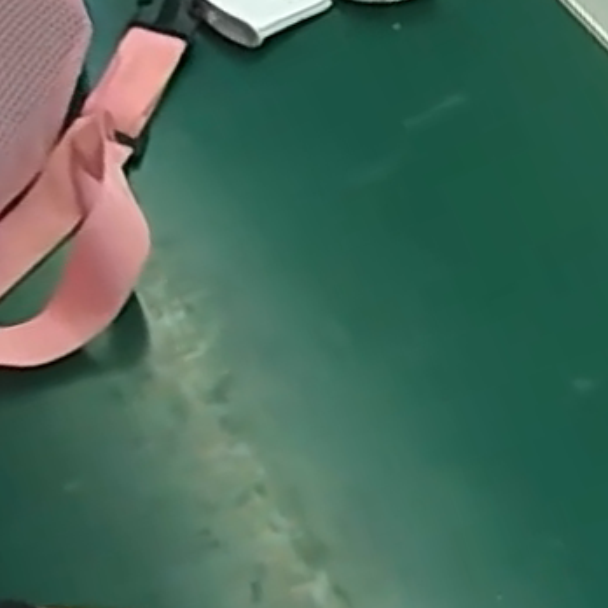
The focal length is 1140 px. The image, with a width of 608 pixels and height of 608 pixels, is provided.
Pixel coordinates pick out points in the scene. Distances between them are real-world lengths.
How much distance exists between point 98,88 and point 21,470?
7.73 inches

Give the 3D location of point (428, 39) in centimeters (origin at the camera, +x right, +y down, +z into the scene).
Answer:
(7.0, -14.8, 63.0)

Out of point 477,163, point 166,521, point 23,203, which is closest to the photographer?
point 166,521

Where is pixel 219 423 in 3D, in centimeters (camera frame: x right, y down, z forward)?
(-3.6, 5.0, 47.6)

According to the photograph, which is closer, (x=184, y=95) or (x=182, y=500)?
(x=182, y=500)

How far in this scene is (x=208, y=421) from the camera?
476mm

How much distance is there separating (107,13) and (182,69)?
2.14 inches

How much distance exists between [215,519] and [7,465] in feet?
0.28

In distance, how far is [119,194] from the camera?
47.9 centimetres

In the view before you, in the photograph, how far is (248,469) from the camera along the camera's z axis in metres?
0.47

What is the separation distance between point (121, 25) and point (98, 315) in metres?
0.19

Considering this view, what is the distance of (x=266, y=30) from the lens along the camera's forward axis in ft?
1.98

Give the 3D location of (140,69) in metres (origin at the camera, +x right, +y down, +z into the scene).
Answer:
(-0.083, -0.119, 0.567)

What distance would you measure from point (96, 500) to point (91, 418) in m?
0.04

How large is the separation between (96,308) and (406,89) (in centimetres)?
22.3

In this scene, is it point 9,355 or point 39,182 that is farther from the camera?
point 39,182

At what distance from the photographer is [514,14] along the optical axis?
25.71 inches

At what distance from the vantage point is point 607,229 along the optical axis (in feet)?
1.87

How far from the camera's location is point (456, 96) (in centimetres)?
60.3

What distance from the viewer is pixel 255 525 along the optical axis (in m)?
0.45

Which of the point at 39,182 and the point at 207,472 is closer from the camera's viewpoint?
the point at 207,472

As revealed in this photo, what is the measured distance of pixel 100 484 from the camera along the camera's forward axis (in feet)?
1.49

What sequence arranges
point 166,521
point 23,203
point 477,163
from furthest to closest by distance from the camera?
point 477,163
point 23,203
point 166,521
